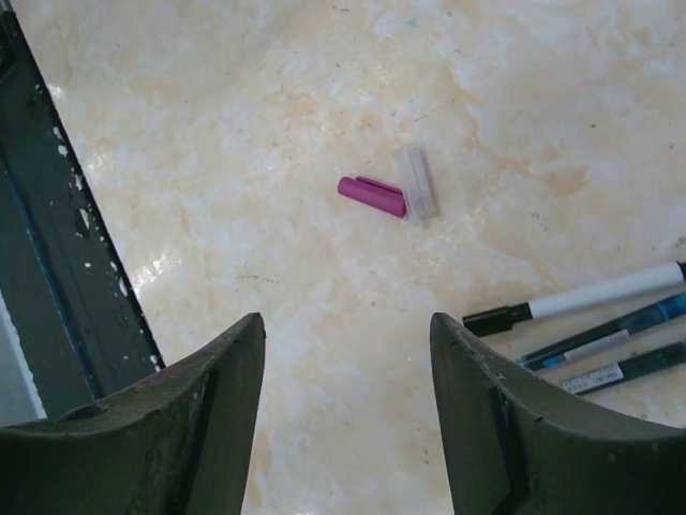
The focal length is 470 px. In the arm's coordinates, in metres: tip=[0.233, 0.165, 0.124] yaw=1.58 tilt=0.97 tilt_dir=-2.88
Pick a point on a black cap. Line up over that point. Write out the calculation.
Black cap: pixel (491, 322)
Spot straight below the gripper: (423, 309)
Offset right in the picture ≈ 0.037 m
Offset up in the picture ≈ -0.005 m
Picture right, in the arm's axes = (cos(yaw), sin(yaw)) = (cos(1.58), sin(1.58)) = (-0.009, 1.000)
Picture up, in the arm's axes = (-sin(yaw), cos(yaw)) = (-1.000, -0.009)
Move = offset right × picture right + offset up × picture up = 0.037 × (-0.009, 1.000) + (-0.005) × (-1.000, -0.009) = (0.005, 0.037) m
Goal = tip + move = (0.233, 0.165) + (0.005, 0.037) = (0.238, 0.202) m
Length of the move = √(0.005² + 0.037²) = 0.037 m
Lined up before moving (within 0.02 m)? 0.037 ≥ 0.02, so no
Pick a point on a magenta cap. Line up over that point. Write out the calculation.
Magenta cap: pixel (374, 193)
Spot straight below the gripper: (423, 309)
Offset right in the picture ≈ -0.024 m
Offset up in the picture ≈ 0.064 m
Picture right, in the arm's axes = (cos(yaw), sin(yaw)) = (cos(1.58), sin(1.58)) = (-0.009, 1.000)
Picture up, in the arm's axes = (-sin(yaw), cos(yaw)) = (-1.000, -0.009)
Move = offset right × picture right + offset up × picture up = -0.024 × (-0.009, 1.000) + 0.064 × (-1.000, -0.009) = (-0.064, -0.025) m
Goal = tip + move = (0.233, 0.165) + (-0.064, -0.025) = (0.169, 0.140) m
Length of the move = √((-0.064)² + (-0.025)²) = 0.069 m
Lined up before moving (within 0.02 m)? 0.069 ≥ 0.02, so no
